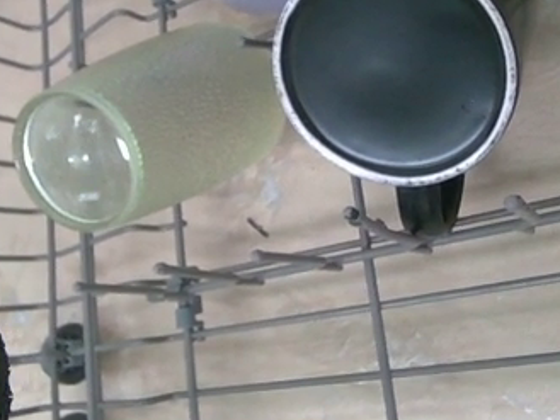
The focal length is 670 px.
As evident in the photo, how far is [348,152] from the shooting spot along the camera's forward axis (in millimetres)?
228

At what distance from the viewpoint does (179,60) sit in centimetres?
28.4

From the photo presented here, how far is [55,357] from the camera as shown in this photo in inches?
16.37

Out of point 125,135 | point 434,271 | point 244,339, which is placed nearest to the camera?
point 125,135

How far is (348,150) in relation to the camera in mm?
228

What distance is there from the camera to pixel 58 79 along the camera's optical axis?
0.495 m

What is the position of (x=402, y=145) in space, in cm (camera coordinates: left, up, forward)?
(-4.1, 2.1, 21.9)

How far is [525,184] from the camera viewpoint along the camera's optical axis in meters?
0.296

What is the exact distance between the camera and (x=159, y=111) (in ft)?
0.852

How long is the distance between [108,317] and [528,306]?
259 mm

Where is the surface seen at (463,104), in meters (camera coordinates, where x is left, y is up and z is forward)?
(-0.058, 0.033, 0.205)

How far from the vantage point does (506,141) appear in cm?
30.3

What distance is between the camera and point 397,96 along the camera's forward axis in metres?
0.212

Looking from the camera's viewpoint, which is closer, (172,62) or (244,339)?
(172,62)

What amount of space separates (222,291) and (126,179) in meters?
0.150

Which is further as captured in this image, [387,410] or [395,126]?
[387,410]

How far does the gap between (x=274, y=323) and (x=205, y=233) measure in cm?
7.3

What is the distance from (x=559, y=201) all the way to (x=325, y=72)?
0.411 ft

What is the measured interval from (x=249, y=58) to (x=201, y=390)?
0.188 meters

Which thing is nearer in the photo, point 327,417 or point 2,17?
point 327,417

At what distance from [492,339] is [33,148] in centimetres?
21.0

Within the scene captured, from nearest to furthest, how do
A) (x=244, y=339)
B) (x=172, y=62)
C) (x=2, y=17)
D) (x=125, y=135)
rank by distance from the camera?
(x=125, y=135) < (x=172, y=62) < (x=244, y=339) < (x=2, y=17)

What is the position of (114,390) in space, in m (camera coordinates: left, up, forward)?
(0.100, -0.109, 0.427)
